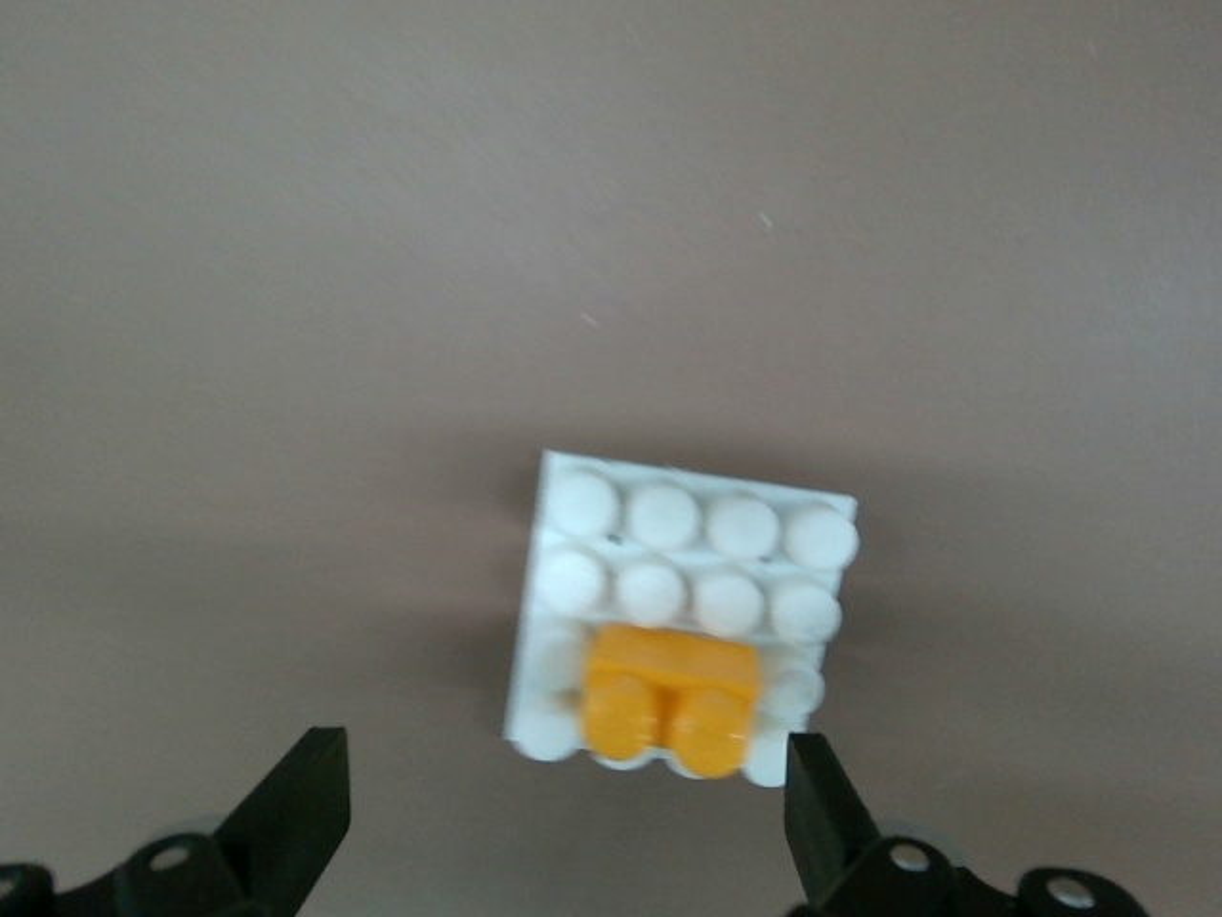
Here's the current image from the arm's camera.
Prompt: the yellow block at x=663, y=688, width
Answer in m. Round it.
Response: 0.04 m

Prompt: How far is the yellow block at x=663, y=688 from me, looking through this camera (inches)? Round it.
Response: 11 in

